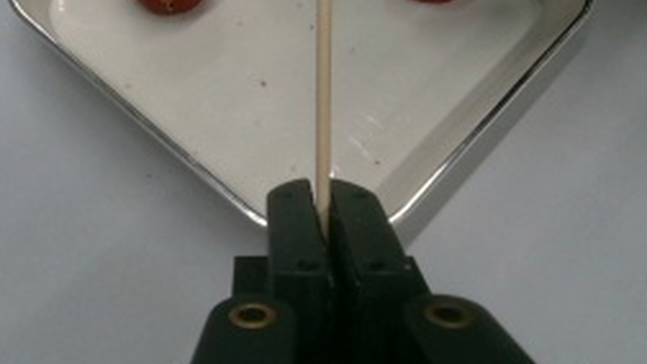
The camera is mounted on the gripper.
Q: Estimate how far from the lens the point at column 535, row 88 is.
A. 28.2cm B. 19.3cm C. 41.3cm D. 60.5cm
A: B. 19.3cm
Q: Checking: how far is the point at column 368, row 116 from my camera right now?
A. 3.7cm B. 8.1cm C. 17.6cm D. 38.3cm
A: C. 17.6cm
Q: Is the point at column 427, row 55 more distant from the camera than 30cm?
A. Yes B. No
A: B. No
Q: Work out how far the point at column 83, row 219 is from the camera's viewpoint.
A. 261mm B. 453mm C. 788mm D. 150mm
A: D. 150mm
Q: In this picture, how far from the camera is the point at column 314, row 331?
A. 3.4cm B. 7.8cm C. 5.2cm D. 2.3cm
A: B. 7.8cm
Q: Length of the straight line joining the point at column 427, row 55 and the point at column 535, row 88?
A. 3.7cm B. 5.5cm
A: A. 3.7cm
